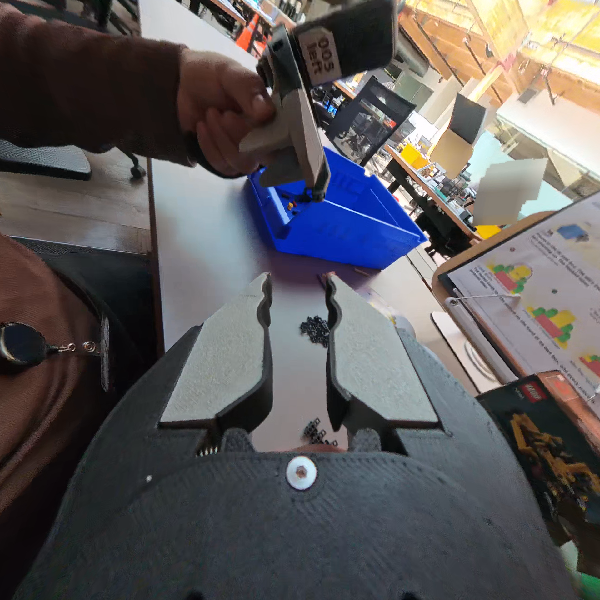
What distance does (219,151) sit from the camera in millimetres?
229

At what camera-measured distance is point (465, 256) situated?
0.453 meters

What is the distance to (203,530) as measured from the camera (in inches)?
1.67

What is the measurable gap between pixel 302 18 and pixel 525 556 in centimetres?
648.0

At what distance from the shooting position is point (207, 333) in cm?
9.1

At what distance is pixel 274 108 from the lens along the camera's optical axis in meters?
0.190

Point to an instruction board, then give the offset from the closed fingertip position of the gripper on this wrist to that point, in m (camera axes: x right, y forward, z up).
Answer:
(535, 292), offset (0.369, 0.241, -0.002)

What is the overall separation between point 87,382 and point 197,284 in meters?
0.121

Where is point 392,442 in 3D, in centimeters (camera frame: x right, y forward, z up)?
(2.3, 6.2, -3.5)

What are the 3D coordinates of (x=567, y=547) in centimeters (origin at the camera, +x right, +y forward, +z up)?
(33.8, 31.7, -31.2)

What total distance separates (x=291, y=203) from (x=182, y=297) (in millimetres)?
307

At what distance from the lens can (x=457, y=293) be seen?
43.9cm

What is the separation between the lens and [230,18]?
2.242 metres

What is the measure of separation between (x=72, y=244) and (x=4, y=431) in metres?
1.149

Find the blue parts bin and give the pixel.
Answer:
(341, 233)

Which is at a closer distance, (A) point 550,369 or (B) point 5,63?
(B) point 5,63

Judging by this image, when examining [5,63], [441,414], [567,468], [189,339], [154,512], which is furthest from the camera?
[567,468]

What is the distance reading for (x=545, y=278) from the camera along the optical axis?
39.2 centimetres

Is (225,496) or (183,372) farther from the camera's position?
(183,372)

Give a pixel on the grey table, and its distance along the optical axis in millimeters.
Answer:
(207,259), 289 millimeters
